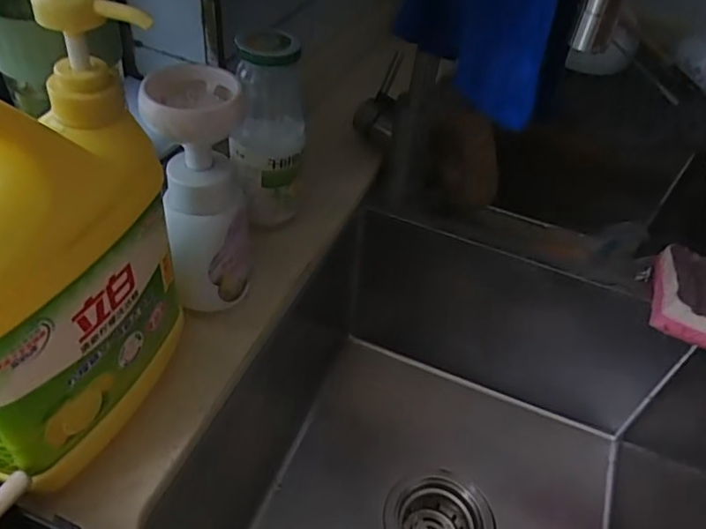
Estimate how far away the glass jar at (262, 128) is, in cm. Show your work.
Opposite edges: (268, 29), (268, 227)
Physical span ≈ 16.5 cm
Apparent span = 227 - 29 = 198 px
Focal length ≈ 580 px
Distance = focal length · physical span / apparent span = 580 · 16.5 / 198 = 48.3 cm
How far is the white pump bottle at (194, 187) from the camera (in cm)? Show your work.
Opposite edges: (181, 64), (235, 305)
Physical span ≈ 17.6 cm
Apparent span = √((235 - 181)² + (305 - 64)²) = 247 px
Distance = focal length · physical span / apparent span = 580 · 17.6 / 247 = 41.3 cm
